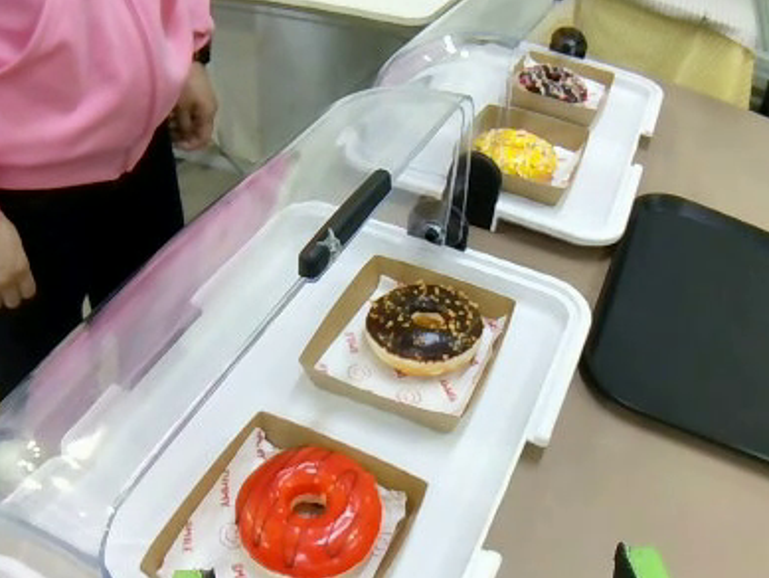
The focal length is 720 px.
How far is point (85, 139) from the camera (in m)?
0.698
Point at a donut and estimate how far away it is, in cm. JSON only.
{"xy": [307, 507], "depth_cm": 45.4}
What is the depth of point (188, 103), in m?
0.841
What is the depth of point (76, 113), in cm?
67.2
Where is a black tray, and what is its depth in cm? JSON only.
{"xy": [720, 339], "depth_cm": 61.6}
